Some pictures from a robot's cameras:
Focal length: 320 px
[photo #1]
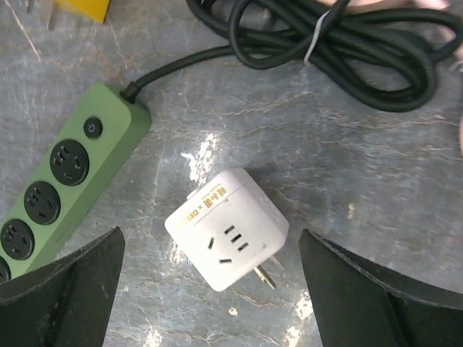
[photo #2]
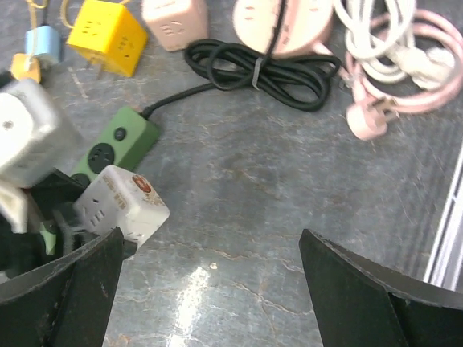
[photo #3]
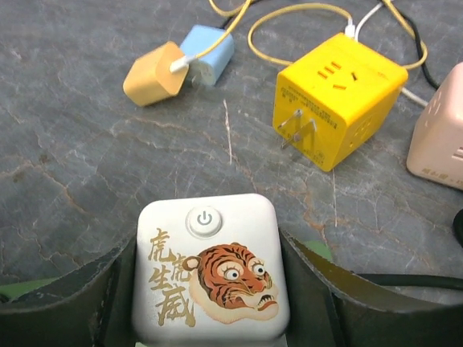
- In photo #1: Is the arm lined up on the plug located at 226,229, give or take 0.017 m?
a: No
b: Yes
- a: No
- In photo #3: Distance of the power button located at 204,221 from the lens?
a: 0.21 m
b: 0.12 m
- b: 0.12 m
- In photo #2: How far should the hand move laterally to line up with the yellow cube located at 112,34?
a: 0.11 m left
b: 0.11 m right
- a: 0.11 m left
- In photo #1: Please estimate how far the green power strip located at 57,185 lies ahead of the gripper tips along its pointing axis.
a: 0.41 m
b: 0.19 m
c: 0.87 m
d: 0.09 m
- d: 0.09 m
